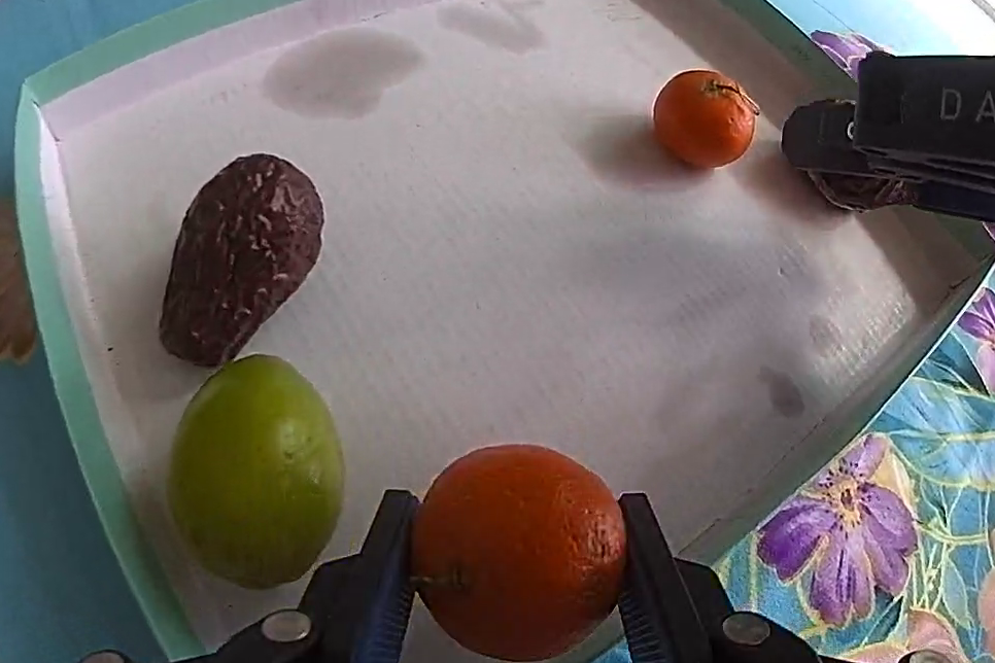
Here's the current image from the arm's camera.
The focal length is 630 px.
(1) If this photo were mirrored by mistake, on which side of the green fruit at (256, 472) would the orange at (518, 552) appear, right or left?
Solution: left
(2) Suppose the camera were aimed squarely at the orange at (518, 552). Which way, right or left, should it pan to center the small tangerine at (706, 119)?
Solution: right
(3) After spinning the image half a turn, is the dark avocado-like fruit at (243, 256) on the right-hand side?
Solution: yes
(4) Treating the image as a 2D array with row 0 at the bottom, is the dark avocado-like fruit at (243, 256) in a lower-numbered row than the green fruit at (256, 472)?
Solution: no
